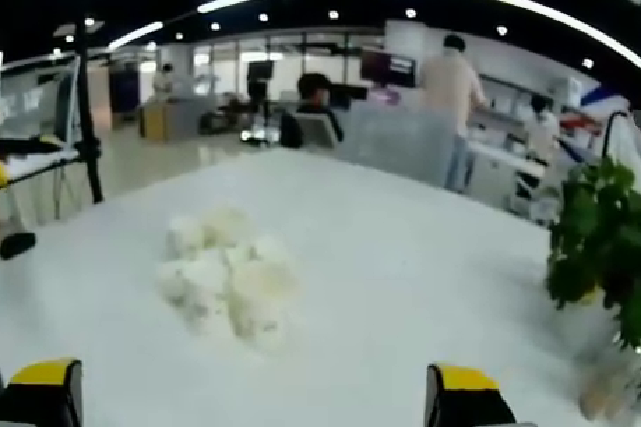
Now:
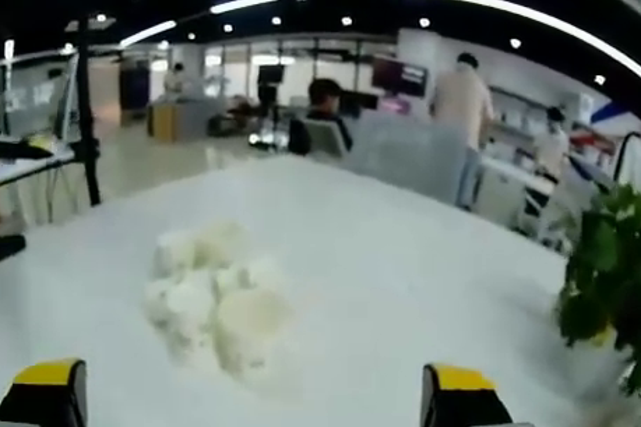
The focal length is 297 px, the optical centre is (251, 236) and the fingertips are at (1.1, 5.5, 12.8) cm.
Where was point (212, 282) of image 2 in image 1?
[224, 258]
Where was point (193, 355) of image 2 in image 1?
[210, 322]
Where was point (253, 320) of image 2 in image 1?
[264, 285]
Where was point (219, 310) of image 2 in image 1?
[232, 281]
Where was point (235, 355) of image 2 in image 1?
[247, 322]
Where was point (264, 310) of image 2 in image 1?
[273, 279]
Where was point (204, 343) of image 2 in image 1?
[220, 311]
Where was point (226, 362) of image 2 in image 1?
[240, 329]
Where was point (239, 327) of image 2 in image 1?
[251, 293]
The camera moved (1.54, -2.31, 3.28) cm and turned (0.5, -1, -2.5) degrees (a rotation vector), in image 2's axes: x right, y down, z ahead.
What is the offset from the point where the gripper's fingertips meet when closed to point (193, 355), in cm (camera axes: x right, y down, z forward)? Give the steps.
In image 1: (210, 322)
Lens distortion: too large to triangulate
Depth ≈ 29.4 cm
Right of the camera ≈ -6.2 cm
Down from the camera ≈ 12.7 cm
Offset = (right, down, depth) - fingertips = (-6.2, 12.7, 29.4) - (1.1, 5.5, 12.8) = (-7.3, 7.2, 16.6) cm
Between the fingers? no
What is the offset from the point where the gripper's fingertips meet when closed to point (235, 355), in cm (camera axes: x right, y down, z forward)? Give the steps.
In image 1: (247, 322)
Lens distortion: too large to triangulate
Depth ≈ 28.1 cm
Right of the camera ≈ -1.6 cm
Down from the camera ≈ 11.9 cm
Offset = (right, down, depth) - fingertips = (-1.6, 11.9, 28.1) - (1.1, 5.5, 12.8) = (-2.7, 6.4, 15.3) cm
Between the fingers? no
